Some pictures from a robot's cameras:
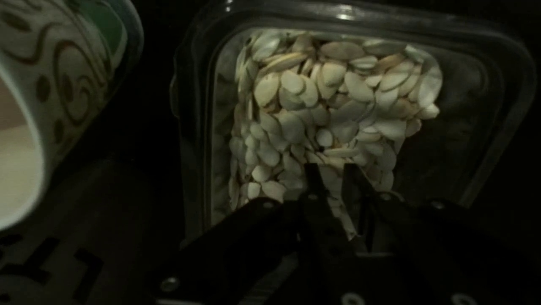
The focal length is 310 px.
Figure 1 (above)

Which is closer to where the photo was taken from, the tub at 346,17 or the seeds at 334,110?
The tub
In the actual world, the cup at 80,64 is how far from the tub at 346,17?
About 0.095 m
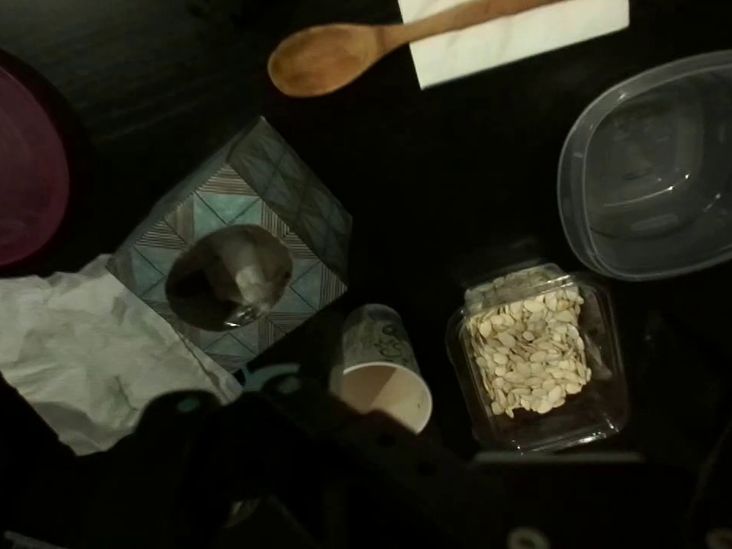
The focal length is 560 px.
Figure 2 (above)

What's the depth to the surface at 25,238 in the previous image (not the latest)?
About 0.150 m
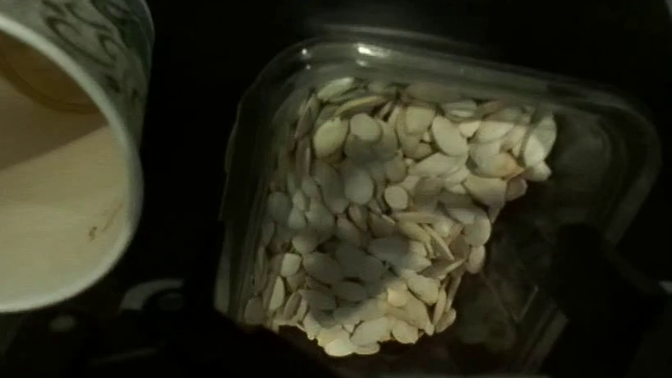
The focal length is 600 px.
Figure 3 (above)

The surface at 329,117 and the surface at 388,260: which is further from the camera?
The surface at 388,260
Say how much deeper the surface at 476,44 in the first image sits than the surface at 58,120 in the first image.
About 0.021 m
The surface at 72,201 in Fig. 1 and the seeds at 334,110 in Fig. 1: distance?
About 0.160 m
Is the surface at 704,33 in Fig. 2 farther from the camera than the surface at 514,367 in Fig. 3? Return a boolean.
True
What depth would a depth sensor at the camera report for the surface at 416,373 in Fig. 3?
About 0.302 m
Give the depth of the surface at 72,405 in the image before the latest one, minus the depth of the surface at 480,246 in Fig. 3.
0.295 m
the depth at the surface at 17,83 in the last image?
About 0.225 m
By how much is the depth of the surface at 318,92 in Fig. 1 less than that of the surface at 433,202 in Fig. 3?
0.102 m
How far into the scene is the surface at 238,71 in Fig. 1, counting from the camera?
About 0.147 m
